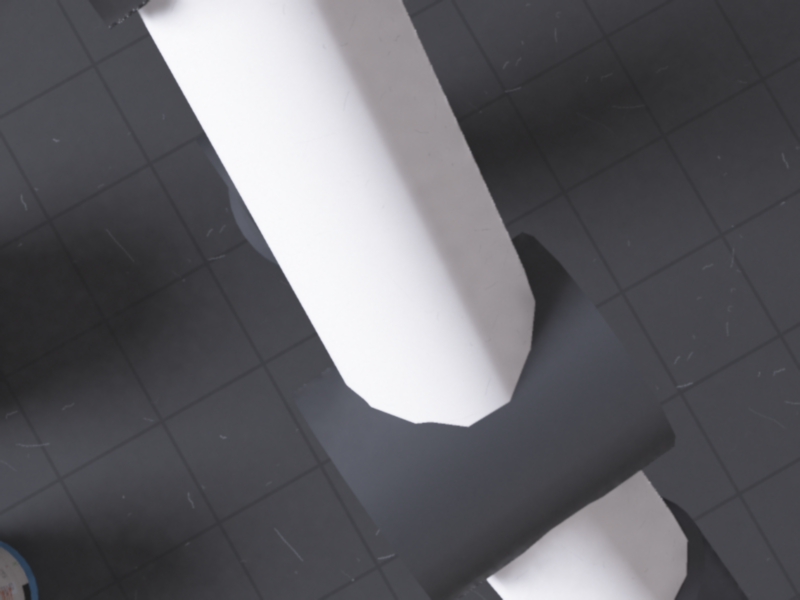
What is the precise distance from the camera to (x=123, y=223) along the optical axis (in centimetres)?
83.7

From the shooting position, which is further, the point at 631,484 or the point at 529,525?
the point at 631,484

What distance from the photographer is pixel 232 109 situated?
348mm

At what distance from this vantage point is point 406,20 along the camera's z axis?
0.36 m

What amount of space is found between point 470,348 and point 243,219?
42.9 cm

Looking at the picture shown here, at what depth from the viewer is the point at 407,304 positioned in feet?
1.23

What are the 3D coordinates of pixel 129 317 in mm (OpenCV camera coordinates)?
(-128, 8, 834)

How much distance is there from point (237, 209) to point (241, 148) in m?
0.45

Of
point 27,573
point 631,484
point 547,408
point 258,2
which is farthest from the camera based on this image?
point 27,573

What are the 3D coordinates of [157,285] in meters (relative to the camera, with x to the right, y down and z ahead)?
(-0.115, -0.007, 0.835)

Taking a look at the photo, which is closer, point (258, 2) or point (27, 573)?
point (258, 2)

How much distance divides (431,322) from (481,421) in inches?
1.19

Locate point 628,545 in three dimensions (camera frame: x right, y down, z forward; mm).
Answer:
(56, 61, 434)

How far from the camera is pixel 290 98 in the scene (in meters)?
0.34

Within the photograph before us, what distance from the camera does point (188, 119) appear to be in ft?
2.76

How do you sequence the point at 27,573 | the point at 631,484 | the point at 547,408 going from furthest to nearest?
the point at 27,573 > the point at 631,484 > the point at 547,408

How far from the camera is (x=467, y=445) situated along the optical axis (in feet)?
1.29

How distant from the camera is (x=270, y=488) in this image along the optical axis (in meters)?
0.83

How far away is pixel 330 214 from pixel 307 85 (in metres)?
0.03

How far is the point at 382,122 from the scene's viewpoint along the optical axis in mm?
352

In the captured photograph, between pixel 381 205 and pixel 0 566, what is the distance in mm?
473

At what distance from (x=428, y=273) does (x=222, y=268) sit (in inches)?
18.61
